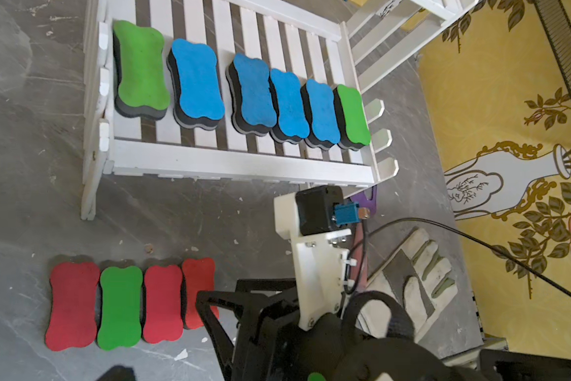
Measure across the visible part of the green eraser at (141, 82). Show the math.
Actual span ≈ 7.0 cm
Opposite edges: (140, 27), (143, 116)
Apparent span = √((143 − 140)² + (116 − 27)²) = 89 px
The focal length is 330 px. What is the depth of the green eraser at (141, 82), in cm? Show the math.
Distance from the camera = focal length × actual span ÷ apparent span = 330 × 7.0 ÷ 89 = 26.0 cm
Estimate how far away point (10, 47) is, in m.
0.345
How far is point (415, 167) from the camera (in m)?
0.707
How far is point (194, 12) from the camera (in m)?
0.326
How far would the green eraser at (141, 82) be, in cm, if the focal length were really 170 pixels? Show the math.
Distance from the camera = focal length × actual span ÷ apparent span = 170 × 7.0 ÷ 89 = 13.4 cm
